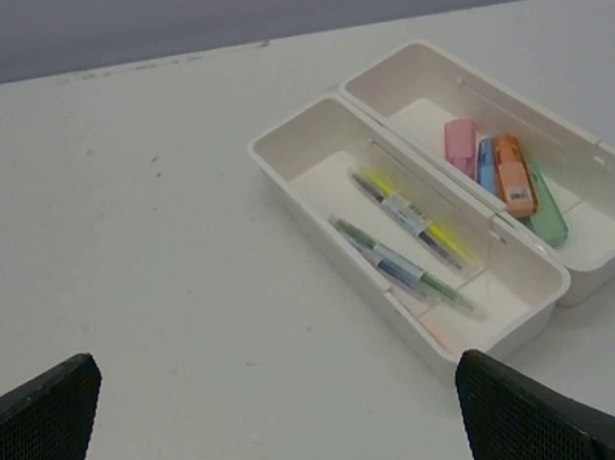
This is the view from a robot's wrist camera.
Taking pixel [606, 443] as the reference, pixel [333, 329] is farther away by 378 millimetres.
In camera coordinates, pixel [31, 186] has a depth of 663 millimetres.
In camera coordinates, pixel [332, 211] has a depth of 537 millimetres.
The nearer to the camera, of pixel [592, 256] and pixel [42, 140], is pixel [592, 256].
The range from the camera to pixel [127, 378] is 476 millimetres.
